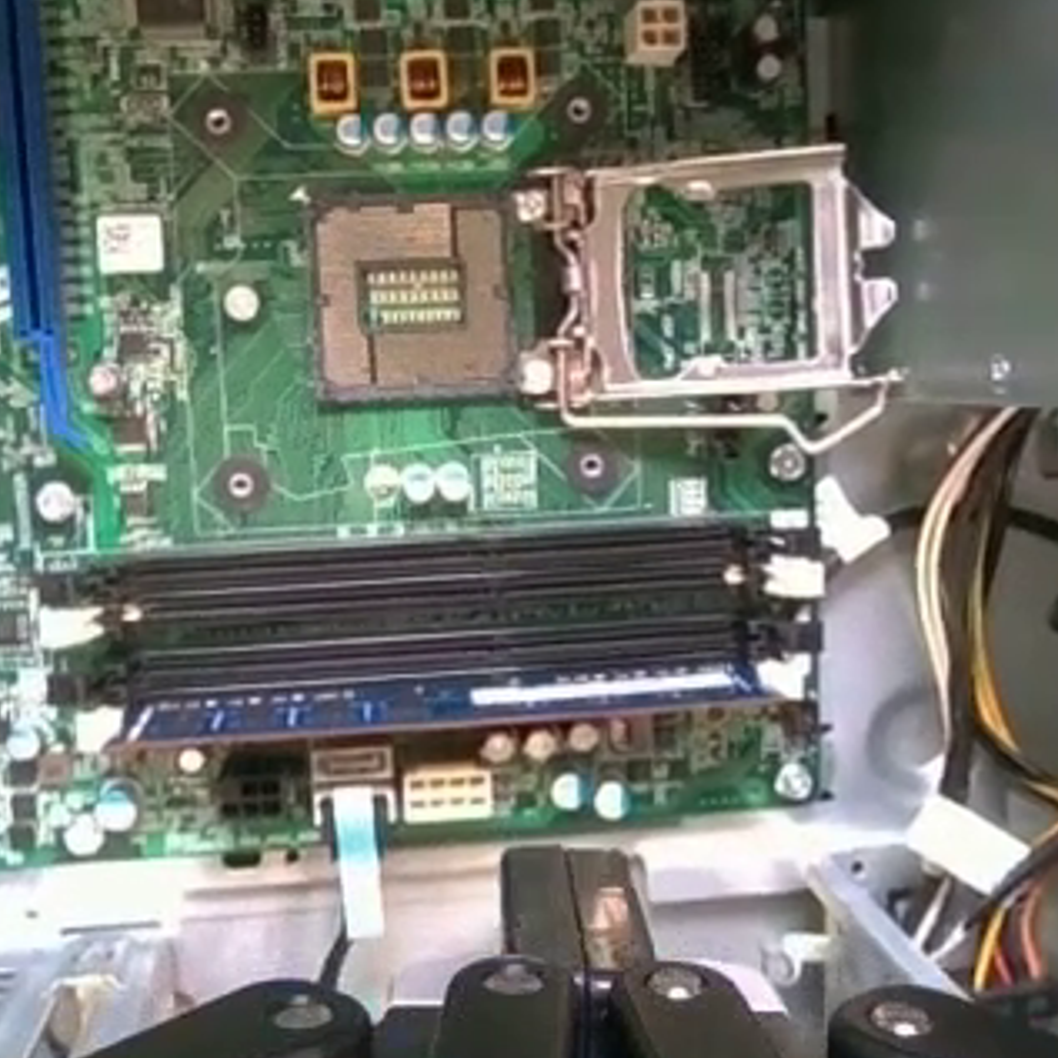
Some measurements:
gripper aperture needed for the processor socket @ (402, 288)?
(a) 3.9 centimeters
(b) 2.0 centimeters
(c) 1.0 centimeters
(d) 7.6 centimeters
a

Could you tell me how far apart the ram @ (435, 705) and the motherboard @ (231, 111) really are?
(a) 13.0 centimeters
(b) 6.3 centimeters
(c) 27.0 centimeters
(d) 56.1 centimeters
a

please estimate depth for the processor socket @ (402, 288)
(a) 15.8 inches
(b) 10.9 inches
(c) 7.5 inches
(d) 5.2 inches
b

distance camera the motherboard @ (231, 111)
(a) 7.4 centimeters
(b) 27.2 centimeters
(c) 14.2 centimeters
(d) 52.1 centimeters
b

